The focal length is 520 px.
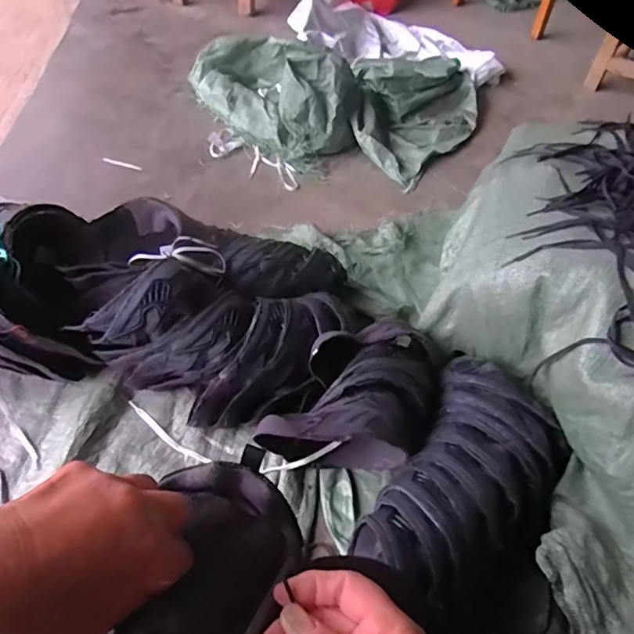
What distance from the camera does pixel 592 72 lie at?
1.63m

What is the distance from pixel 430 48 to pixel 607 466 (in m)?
1.61

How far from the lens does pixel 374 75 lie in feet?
4.76

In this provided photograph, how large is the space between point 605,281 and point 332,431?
40.0 centimetres

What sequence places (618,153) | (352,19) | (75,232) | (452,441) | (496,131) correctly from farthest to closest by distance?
(352,19), (496,131), (75,232), (618,153), (452,441)

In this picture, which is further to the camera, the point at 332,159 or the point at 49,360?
the point at 332,159

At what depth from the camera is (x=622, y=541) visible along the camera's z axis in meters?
0.66

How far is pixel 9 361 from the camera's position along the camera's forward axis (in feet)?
2.67

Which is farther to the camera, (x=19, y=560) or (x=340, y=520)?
(x=340, y=520)

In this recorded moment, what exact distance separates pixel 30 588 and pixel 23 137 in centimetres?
152.5

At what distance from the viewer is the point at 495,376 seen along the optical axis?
0.79 m

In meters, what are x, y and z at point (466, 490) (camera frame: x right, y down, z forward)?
(0.187, 0.216, 0.653)

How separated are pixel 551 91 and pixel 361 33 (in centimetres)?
65.0

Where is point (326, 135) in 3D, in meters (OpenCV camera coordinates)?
(0.023, -0.466, 1.339)

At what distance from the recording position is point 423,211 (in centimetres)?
123.4

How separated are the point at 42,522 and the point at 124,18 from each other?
2.25 metres

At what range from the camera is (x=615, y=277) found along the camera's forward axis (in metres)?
0.66

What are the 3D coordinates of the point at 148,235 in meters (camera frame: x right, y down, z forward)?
(-0.316, -0.152, 0.982)

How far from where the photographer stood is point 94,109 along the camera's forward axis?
5.033 feet

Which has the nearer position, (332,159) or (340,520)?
(340,520)

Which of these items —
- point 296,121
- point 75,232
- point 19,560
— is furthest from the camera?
point 296,121

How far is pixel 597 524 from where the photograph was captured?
0.68 metres

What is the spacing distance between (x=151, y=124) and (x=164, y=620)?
1.45m
